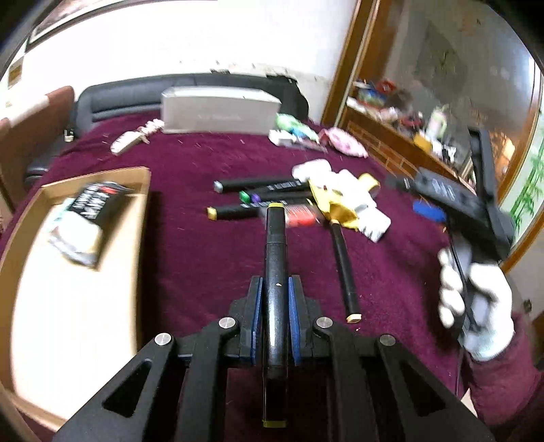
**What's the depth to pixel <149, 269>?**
7 inches.

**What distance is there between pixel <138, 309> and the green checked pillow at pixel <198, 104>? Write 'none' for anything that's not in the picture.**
none

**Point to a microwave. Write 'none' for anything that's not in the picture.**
none

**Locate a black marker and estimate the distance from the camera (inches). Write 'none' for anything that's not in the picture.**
<276, 272>, 4 inches

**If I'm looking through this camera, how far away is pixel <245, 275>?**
8 inches.

